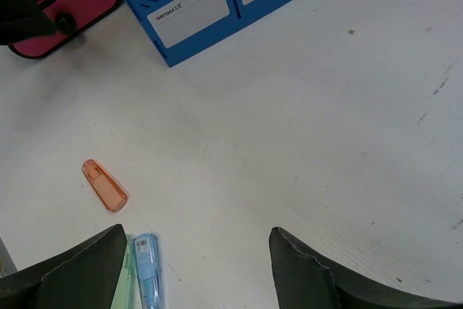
how far forward along the approach axis is the blue case at x=182, y=27 relative to the finger tips
A. 12.1 in
B. 6.1 in
C. 24.1 in
-> A.
Is the gripper's aim off the blue case at x=182, y=27 by no more than 0.9 in?
A. No
B. Yes
-> A.
Would the green highlighter remain out ahead of the end effector after it moves 0.7 in forward?
A. Yes
B. No
-> A.
teleop check: sideways distance from claw to the green highlighter?
A. left: 3.3 in
B. right: 3.3 in
-> A.
